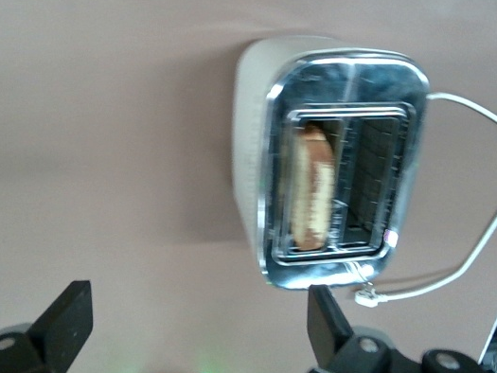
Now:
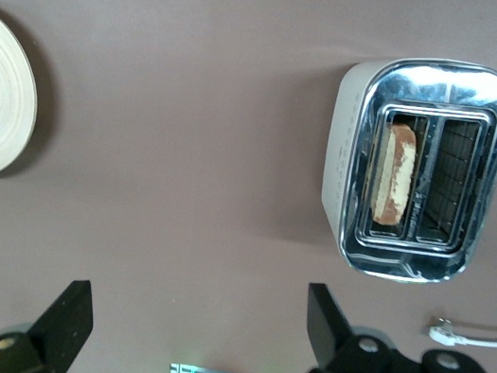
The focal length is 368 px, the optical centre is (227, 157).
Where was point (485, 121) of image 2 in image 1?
[400, 116]
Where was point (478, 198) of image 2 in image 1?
[398, 195]
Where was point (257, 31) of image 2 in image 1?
[128, 10]
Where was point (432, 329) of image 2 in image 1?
[357, 294]
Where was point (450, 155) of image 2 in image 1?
[367, 150]
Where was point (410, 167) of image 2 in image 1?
[327, 190]
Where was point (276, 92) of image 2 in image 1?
[165, 84]
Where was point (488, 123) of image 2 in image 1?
[404, 117]
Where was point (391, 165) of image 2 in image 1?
[306, 186]
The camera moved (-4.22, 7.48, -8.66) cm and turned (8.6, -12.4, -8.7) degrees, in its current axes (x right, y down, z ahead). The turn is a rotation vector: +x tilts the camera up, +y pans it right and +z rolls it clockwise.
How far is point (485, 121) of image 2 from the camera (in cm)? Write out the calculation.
Same point in image 1: (400, 116)
Lens distortion: small
With the camera's turn undone = (400, 116) rotated by (-8.6, 12.4, 8.7) degrees = (511, 207)
Shift in y = 207 - 121 = 86 px
Pixels from centre = 207 - 157 = 50 px
Depth = (focal length · move down - pixels from centre · move ahead) / shift = (368 · 7.48 - 50 · (-8.66)) / 86 = (2752.64 - (-433)) / 86 = 3185.64 / 86 = 37.0 cm
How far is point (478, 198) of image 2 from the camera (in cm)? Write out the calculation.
Same point in image 1: (398, 195)
Lens distortion: small
With the camera's turn undone = (398, 195) rotated by (-8.6, 12.4, 8.7) degrees = (502, 299)
Shift in y = 299 - 198 = 101 px
Pixels from centre = 299 - 157 = 142 px
Depth = (focal length · move down - pixels from centre · move ahead) / shift = (368 · 7.48 - 142 · (-8.66)) / 101 = (2752.64 - (-1229.72)) / 101 = 3982.36 / 101 = 39.4 cm
